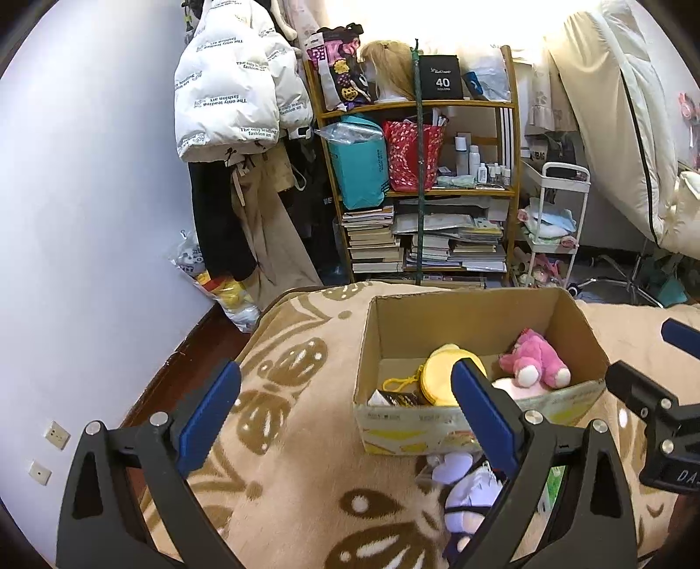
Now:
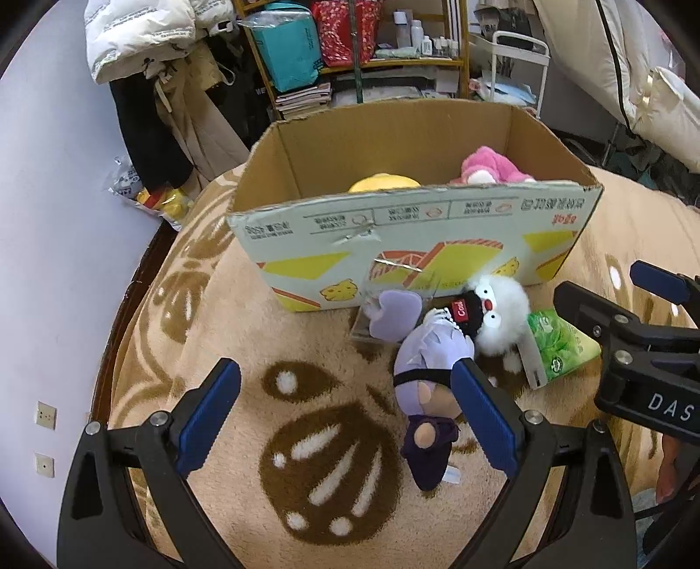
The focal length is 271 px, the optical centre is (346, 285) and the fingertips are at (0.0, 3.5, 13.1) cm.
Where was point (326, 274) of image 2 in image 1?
[409, 438]
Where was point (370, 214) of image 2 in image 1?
[455, 415]
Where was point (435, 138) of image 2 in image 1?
[496, 321]
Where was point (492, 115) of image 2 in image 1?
[543, 300]
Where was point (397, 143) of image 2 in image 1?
[466, 324]
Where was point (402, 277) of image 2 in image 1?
[461, 442]
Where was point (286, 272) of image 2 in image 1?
[381, 434]
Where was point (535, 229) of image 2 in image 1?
[561, 410]
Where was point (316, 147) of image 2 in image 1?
[403, 321]
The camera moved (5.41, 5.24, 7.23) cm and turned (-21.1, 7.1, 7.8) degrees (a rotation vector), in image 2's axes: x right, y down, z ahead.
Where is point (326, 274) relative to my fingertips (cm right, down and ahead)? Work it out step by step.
In image 1: (409, 438)
Lens distortion: too large to triangulate
Depth ≈ 17.6 cm
Right of the camera = (x - centre x) × depth / focal length = (326 - 346) × 17.6 / 271 = -1.3 cm
Down from the camera = (y - centre y) × depth / focal length = (274 - 285) × 17.6 / 271 = -0.7 cm
From the fingertips = (right, down, depth) - fingertips = (-1.3, -0.7, 17.6) - (0.0, 3.5, 13.1) = (-1.3, -4.2, 4.5) cm
Would the fingertips close on that exact spot? no
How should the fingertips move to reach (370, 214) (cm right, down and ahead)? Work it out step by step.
In image 1: (455, 415)
Lens distortion: too large to triangulate
Depth ≈ 13.2 cm
Right of the camera = (x - centre x) × depth / focal length = (370 - 346) × 13.2 / 271 = 1.2 cm
Down from the camera = (y - centre y) × depth / focal length = (214 - 285) × 13.2 / 271 = -3.5 cm
From the fingertips = (right, down, depth) - fingertips = (1.2, -3.5, 13.2) - (0.0, 3.5, 13.1) = (1.2, -7.0, 0.1) cm
Would the fingertips close on that exact spot? no
